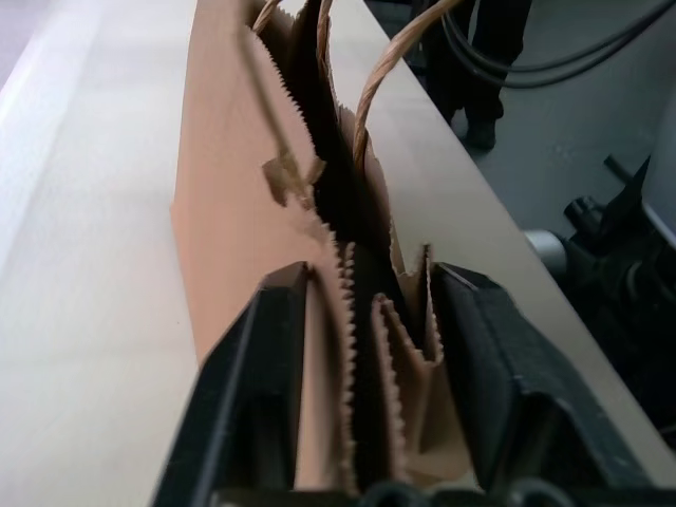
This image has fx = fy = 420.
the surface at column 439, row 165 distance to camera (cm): 30
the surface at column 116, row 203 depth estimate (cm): 25
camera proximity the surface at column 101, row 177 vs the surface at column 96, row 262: surface at column 96, row 262
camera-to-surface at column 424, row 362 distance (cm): 7
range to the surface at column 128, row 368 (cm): 19
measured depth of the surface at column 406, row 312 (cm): 9
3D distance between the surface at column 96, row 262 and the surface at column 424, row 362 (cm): 21
